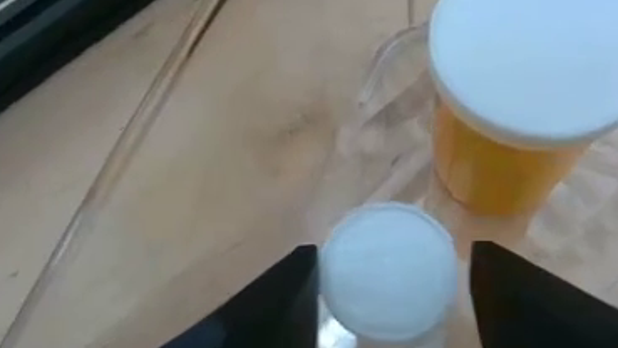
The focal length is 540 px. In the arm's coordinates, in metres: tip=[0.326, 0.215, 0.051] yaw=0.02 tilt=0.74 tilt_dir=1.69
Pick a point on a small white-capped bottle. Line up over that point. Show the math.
Small white-capped bottle: pixel (387, 273)
Where the gripper would land: (391, 267)
Error right in the picture ≈ -0.001 m
Error up in the picture ≈ -0.002 m
Picture right, in the arm's axes = (cos(yaw), sin(yaw)) = (cos(0.02), sin(0.02)) = (1.000, 0.020)
Picture up, in the arm's axes = (-sin(yaw), cos(yaw)) = (-0.020, 1.000)
Move = error right * picture right + error up * picture up = -0.001 * (1.000, 0.020) + (-0.002) * (-0.020, 1.000) = (-0.001, -0.002) m
New position = tip + move = (0.326, 0.215) + (-0.001, -0.002) = (0.325, 0.213) m
Length of the move = sqrt((-0.001)^2 + (-0.002)^2) = 0.002 m
Lined up before the move (within 0.02 m)? 0.002 < 0.02, so yes
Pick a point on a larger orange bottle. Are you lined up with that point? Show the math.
Larger orange bottle: pixel (538, 77)
Where the gripper would land: (391, 267)
Error right in the picture ≈ 0.031 m
Error up in the picture ≈ 0.036 m
Picture right, in the arm's axes = (cos(yaw), sin(yaw)) = (cos(0.02), sin(0.02)) = (1.000, 0.020)
Picture up, in the arm's axes = (-sin(yaw), cos(yaw)) = (-0.020, 1.000)
Move = error right * picture right + error up * picture up = 0.031 * (1.000, 0.020) + 0.036 * (-0.020, 1.000) = (0.030, 0.037) m
New position = tip + move = (0.326, 0.215) + (0.030, 0.037) = (0.356, 0.252) m
Length of the move = sqrt(0.030^2 + 0.037^2) = 0.048 m
Lined up (within 0.02 m)? 0.048 >= 0.02, so no
